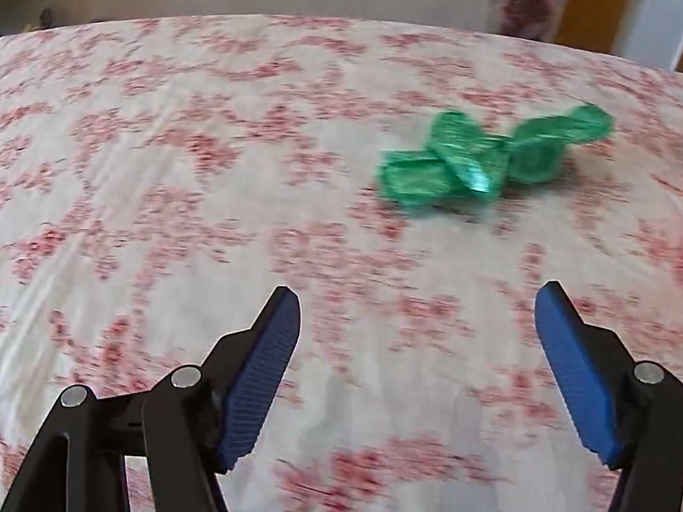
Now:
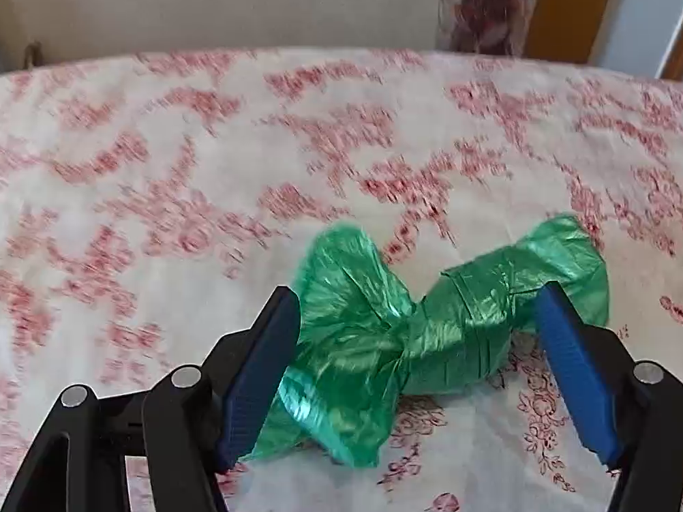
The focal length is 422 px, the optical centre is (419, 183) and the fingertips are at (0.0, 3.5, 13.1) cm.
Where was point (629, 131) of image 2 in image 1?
[629, 91]
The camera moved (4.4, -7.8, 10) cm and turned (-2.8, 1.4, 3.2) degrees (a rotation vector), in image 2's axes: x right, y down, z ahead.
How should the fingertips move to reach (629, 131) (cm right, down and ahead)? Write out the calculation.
Match in image 1: (629, 91)
Lens distortion: too large to triangulate
Depth ≈ 24.6 cm
Right of the camera ≈ 13.5 cm
Down from the camera ≈ -3.4 cm
Offset = (right, down, depth) − fingertips = (13.5, -3.4, 24.6) − (0.0, 3.5, 13.1) = (13.5, -6.9, 11.5) cm
Between the fingers? no
